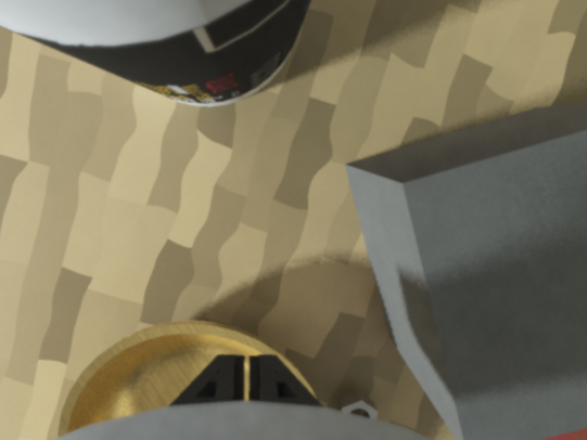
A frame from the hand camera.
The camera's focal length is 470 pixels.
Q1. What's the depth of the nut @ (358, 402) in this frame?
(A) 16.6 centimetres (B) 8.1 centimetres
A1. A

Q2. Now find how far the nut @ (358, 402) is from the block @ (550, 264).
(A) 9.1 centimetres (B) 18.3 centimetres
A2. A

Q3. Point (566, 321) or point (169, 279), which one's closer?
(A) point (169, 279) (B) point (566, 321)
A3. B

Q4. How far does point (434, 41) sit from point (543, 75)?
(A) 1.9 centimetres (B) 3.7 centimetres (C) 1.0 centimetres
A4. B

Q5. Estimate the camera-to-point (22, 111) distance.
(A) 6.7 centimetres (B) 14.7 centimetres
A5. B

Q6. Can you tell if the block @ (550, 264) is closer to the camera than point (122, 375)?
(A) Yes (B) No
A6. A

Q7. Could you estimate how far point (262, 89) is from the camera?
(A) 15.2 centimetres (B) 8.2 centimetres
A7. A

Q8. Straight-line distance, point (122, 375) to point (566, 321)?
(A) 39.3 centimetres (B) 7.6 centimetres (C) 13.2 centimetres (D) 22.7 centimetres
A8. C

